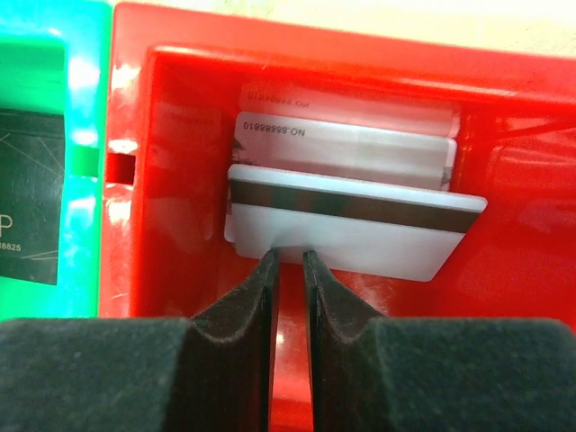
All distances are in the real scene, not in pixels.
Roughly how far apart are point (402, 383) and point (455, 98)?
0.221 feet

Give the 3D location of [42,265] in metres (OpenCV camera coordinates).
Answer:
(-0.115, 0.021, 0.160)

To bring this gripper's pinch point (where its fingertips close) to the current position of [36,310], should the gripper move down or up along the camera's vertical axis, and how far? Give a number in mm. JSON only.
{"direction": "down", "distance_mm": 27}

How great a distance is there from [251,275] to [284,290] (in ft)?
0.165

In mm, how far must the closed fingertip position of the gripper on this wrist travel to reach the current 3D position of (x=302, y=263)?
7

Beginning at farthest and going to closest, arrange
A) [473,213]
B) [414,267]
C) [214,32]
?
[414,267], [473,213], [214,32]

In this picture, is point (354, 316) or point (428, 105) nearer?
point (354, 316)

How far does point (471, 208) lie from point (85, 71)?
0.407 feet

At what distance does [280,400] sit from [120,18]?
16.4cm

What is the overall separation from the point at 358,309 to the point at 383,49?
0.058 meters

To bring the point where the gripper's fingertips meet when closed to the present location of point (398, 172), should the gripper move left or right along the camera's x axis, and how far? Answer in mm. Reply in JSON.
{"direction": "right", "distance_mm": 44}

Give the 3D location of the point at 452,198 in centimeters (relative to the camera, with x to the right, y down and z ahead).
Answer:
(5.6, -0.8, 12.5)

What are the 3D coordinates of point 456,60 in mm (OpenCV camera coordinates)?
(34, -33, 72)

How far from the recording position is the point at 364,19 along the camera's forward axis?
144 mm

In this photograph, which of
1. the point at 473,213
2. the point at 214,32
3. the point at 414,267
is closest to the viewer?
the point at 214,32

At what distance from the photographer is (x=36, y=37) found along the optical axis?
76 mm

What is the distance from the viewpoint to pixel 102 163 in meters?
0.078

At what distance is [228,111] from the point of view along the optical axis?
5.09 inches

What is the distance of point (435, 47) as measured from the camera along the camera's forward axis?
0.235ft

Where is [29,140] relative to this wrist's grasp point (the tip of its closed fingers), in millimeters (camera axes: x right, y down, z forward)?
(-115, -51, 3)

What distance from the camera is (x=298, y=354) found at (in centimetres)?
16.5

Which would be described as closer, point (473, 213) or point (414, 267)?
point (473, 213)

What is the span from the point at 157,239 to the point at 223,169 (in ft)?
0.189

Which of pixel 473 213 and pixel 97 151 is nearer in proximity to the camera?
pixel 97 151

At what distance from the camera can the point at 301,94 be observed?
0.447 ft

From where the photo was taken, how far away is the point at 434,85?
0.239 feet

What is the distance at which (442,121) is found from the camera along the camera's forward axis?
0.136 meters
